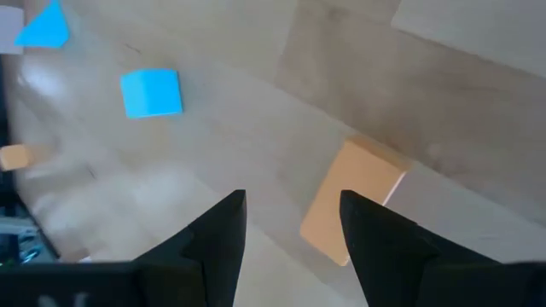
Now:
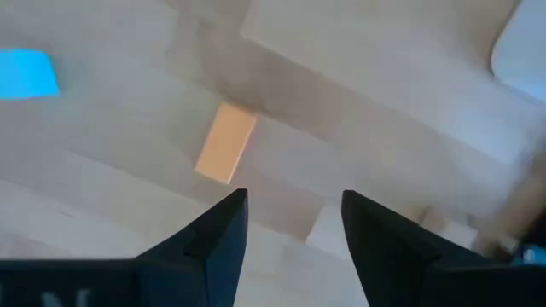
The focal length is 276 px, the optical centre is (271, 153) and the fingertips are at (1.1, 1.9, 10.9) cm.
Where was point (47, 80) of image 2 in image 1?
[170, 100]
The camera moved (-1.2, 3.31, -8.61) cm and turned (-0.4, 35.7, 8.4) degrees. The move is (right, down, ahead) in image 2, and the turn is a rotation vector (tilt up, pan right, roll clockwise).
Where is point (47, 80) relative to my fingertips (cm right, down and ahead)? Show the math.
In image 1: (170, 100)
Lens distortion: small
Corrected for the turn = (170, 100) rotated by (0.4, -35.7, -8.4) degrees = (-151, 105)
Shift in x = -151 − 47 = -198 px
Pixels from centre = -151 − 271 = -422 px
Depth = (focal length × move right − pixels from centre × move ahead) / shift = (276 × (-1.2) − (-422) × (-8.61)) / (-198) = (-331.2 − 3633.42) / (-198) = -3964.62 / (-198) = 20.0 cm
Right of the camera ≈ -16.5 cm
Down from the camera ≈ -5.3 cm
From the fingertips = (right, down, depth) − fingertips = (-16.5, -5.3, 20.0) − (1.1, 1.9, 10.9) = (-17.6, -7.2, 9.1) cm
Would closing now pinch that exact spot? no
